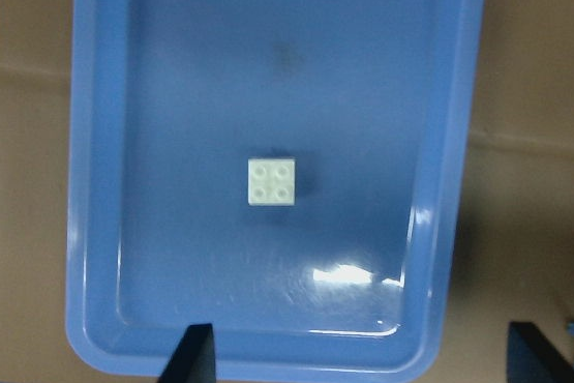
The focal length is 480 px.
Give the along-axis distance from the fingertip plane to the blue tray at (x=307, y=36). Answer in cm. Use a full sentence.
Projected onto the approach axis, the distance from the fingertips to the blue tray at (x=307, y=36) comes to 20.6 centimeters.

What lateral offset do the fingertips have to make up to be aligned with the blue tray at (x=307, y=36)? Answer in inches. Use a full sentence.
The off-center distance of the blue tray at (x=307, y=36) from the gripper centerline is 1.1 inches to the left.

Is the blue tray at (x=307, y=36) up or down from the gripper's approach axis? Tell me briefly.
Move the gripper up.

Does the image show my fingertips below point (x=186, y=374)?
No.

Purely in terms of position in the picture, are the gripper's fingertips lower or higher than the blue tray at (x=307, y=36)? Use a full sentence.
In the picture, the gripper's fingertips appear lower than the blue tray at (x=307, y=36).

